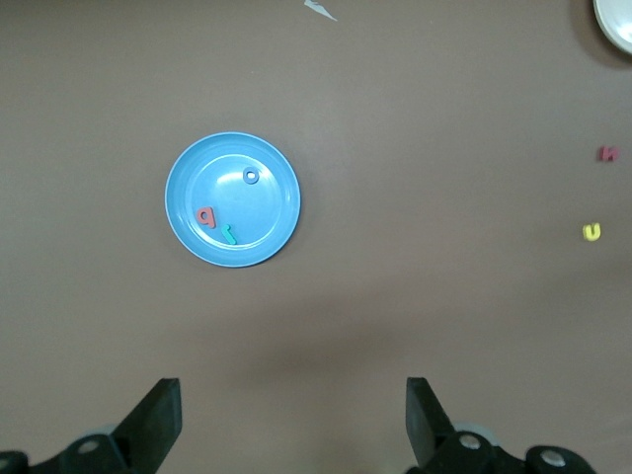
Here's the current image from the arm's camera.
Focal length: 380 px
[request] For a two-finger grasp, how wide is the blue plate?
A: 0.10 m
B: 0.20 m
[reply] B
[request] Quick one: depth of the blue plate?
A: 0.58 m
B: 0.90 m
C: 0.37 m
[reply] A
